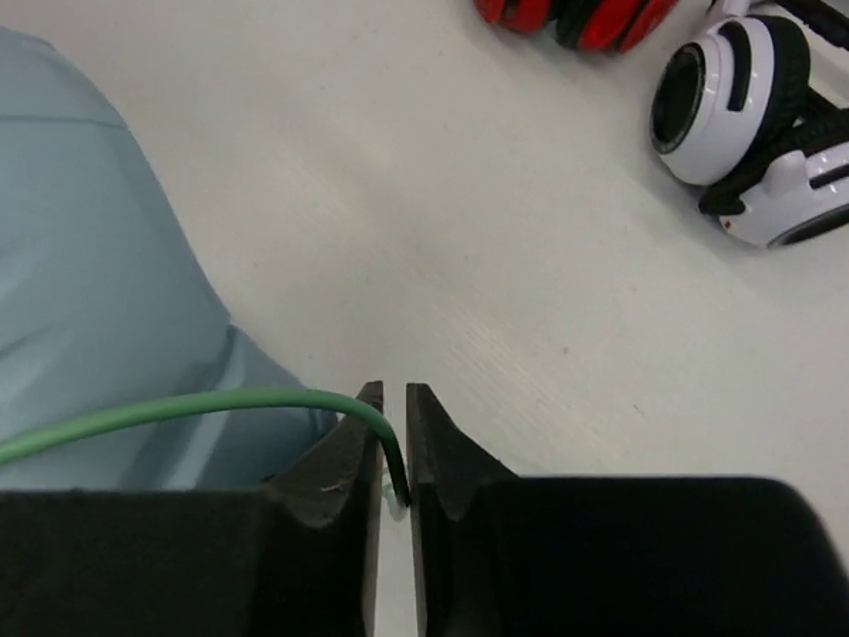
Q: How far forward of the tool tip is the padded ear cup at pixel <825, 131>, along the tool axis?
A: 18.4 cm
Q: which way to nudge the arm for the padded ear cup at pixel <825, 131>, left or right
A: right
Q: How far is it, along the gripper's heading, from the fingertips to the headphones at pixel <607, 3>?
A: 28.0 cm
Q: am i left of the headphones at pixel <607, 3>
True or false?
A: true
